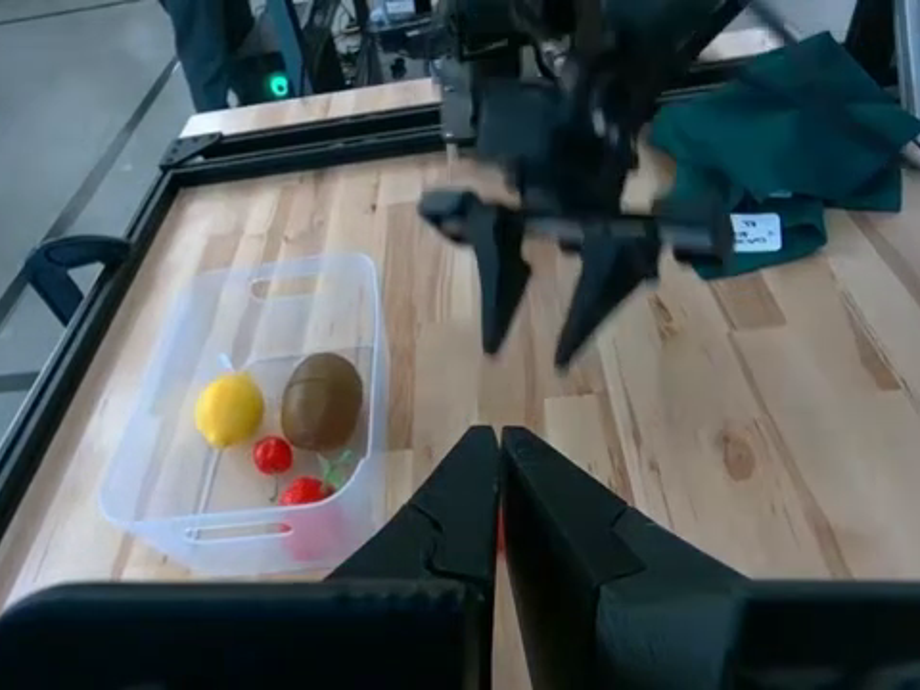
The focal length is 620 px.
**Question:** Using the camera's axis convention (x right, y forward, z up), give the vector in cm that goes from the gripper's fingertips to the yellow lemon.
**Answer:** (-16.2, 31.6, -1.4)

